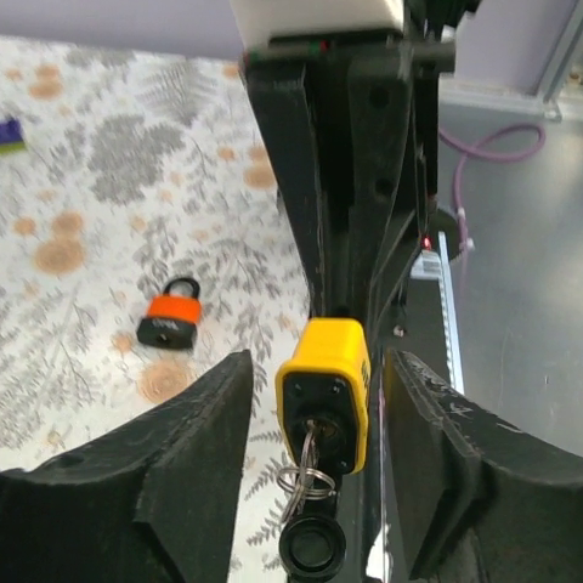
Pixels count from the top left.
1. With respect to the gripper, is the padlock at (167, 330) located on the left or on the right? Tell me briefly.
Hmm, left.
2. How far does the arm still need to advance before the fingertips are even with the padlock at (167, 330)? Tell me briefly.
Looks like 16.5 cm.
